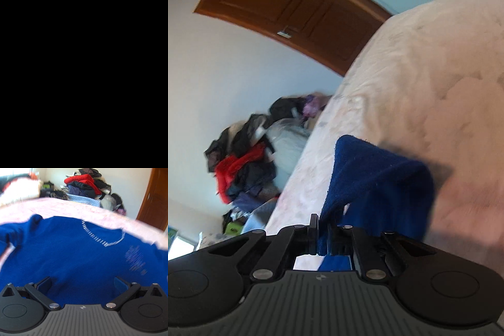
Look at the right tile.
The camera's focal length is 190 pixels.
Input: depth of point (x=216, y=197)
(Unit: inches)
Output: 89.4 in
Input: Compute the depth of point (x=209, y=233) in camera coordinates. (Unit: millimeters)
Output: 1953 mm
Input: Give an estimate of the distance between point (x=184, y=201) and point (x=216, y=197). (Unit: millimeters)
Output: 635 mm
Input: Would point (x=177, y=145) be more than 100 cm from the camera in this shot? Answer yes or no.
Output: yes
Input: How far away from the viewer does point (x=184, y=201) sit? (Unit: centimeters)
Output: 220.9 cm
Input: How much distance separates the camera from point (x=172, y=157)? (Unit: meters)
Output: 1.843 m
